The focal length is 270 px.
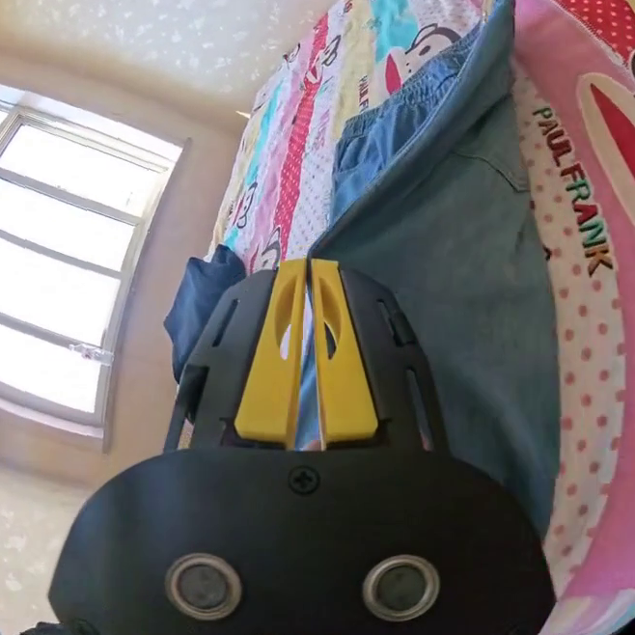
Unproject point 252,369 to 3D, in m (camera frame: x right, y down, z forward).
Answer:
(-0.018, 0.015, 0.076)

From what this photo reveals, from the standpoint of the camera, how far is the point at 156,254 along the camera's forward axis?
1.337 m

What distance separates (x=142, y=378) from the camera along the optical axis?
1290 millimetres

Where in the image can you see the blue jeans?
(438, 224)

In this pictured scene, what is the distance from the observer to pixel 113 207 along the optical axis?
131.6cm

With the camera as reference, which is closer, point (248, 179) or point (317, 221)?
point (317, 221)

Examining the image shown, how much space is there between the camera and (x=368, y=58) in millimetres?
411

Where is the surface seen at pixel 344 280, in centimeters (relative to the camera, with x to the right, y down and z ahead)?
(1.0, -1.4, 10.4)

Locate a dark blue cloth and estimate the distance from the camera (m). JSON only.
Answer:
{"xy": [202, 296], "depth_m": 0.596}

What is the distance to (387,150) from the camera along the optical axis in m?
0.295

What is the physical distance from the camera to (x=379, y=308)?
0.307 ft

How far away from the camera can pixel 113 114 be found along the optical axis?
109.7 centimetres

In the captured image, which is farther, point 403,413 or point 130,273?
point 130,273

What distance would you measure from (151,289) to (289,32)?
62.40 inches

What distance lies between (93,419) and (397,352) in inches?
70.90

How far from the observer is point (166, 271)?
1.370 m

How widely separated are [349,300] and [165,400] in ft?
5.250

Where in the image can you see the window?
[33, 262]

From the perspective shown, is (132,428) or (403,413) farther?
(132,428)

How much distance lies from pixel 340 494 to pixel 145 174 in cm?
210.4
